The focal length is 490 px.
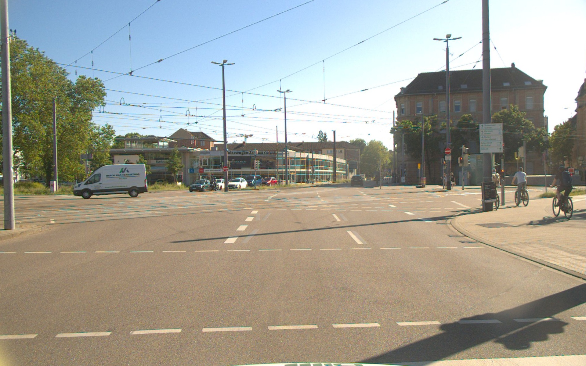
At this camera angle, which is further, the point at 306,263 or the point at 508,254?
the point at 508,254

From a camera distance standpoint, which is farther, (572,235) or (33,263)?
(572,235)

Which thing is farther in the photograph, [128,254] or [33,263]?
[128,254]

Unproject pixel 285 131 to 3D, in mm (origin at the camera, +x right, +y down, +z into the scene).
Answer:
(-1945, -7199, 76552)

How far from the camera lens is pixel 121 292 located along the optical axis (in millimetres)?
6766

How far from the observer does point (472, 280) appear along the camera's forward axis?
775 cm

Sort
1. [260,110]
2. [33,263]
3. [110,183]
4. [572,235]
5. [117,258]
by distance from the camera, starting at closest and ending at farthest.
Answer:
[33,263] → [117,258] → [572,235] → [260,110] → [110,183]

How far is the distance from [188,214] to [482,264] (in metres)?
13.9

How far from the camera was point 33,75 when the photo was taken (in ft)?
212

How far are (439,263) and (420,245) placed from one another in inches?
90.0

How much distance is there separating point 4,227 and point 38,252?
6.72 m

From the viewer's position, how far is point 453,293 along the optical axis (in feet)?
22.4

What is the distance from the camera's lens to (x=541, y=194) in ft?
110

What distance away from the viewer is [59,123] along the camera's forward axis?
65494mm

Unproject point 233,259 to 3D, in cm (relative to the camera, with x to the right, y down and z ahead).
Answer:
(-126, 148, 967)

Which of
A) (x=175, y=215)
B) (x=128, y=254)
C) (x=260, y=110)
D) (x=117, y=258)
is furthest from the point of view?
(x=260, y=110)

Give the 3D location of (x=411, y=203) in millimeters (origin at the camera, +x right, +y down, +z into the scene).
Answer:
(6274, 1244, 27093)

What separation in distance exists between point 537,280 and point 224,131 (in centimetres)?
4925

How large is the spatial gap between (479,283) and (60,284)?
6.20m

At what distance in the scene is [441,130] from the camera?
7960cm

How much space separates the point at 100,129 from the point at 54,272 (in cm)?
7496

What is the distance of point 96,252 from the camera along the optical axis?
10468mm

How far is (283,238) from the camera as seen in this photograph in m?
12.8
